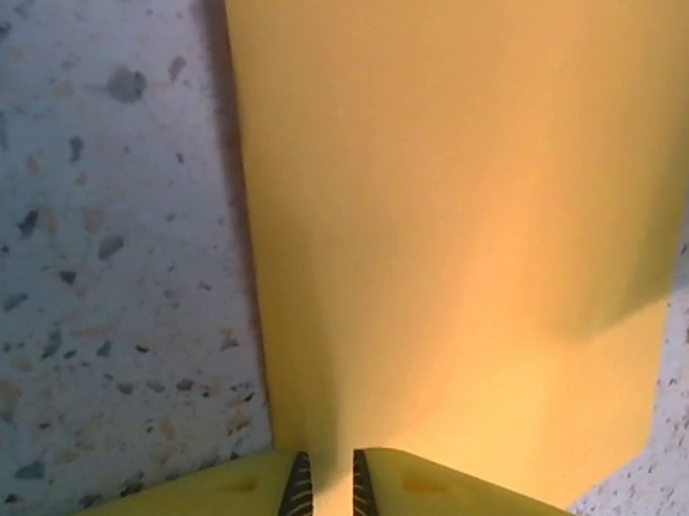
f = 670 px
[request] what depth is the spot at (29, 363) at
Round it.
[reply] ~7 cm
[request] So how far is the spot at (84, 171) from the spot at (29, 363)? Round it.
[reply] ~2 cm
[request] I'd like to know which is nearer the camera: the spot at (352, 254) or the spot at (84, 171).
[reply] the spot at (84, 171)
[request] What distance is the spot at (369, 75) from the camera at? Round it.
[reply] ~8 cm
[request] I'd like the distance from the camera to the spot at (21, 171). Round it.
[reply] ~6 cm
[request] What's the distance between the spot at (352, 254) and the spot at (335, 467)? Round it.
[reply] ~3 cm
[request] Could you check which is nearer to the camera, the spot at (297, 38) or the spot at (335, 467)?
[reply] the spot at (297, 38)
